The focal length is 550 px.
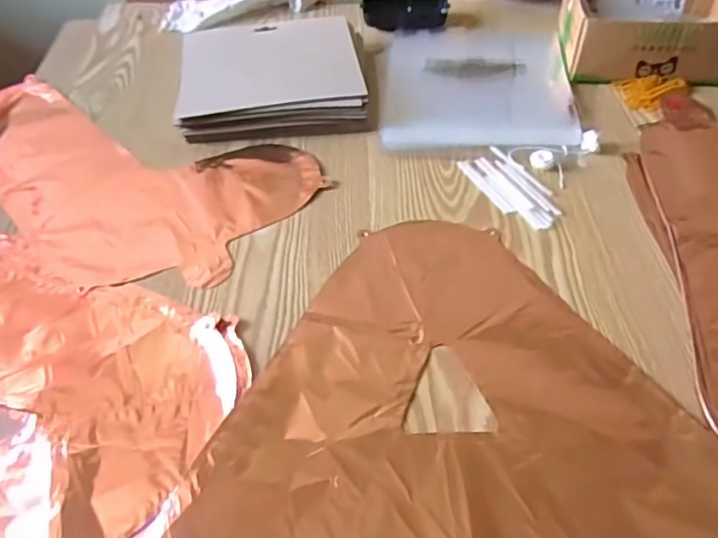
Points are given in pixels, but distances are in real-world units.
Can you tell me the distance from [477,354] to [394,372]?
2.50 inches

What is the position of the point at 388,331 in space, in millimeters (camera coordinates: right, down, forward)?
(23, 49, 423)

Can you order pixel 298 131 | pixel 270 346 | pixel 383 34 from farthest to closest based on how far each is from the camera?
pixel 383 34 → pixel 298 131 → pixel 270 346

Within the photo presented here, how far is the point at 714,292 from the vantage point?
427 millimetres

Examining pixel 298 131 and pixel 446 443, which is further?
pixel 298 131

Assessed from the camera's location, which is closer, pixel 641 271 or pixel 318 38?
pixel 641 271

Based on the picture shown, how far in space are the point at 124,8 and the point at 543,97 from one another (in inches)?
23.72

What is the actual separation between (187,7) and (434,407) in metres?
0.697

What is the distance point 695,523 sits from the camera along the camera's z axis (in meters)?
0.317

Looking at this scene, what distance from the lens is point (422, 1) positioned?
2.402 ft

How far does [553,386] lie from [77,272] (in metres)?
0.402

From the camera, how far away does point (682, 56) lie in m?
0.590

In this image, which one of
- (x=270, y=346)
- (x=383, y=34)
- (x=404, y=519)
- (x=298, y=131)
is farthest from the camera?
(x=383, y=34)

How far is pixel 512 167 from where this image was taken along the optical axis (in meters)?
0.535

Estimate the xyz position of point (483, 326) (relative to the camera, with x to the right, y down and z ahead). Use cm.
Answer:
(9.7, 4.5, 42.1)

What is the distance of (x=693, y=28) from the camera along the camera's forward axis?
0.569 meters

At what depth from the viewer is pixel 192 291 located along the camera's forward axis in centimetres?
46.1

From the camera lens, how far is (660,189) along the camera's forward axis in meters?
0.506

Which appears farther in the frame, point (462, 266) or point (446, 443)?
point (462, 266)

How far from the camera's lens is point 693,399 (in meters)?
0.373

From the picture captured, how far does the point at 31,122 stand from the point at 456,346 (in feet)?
1.855

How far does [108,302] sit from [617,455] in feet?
1.314

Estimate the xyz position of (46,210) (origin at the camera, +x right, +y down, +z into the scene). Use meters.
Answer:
(-0.308, -0.057, 0.544)
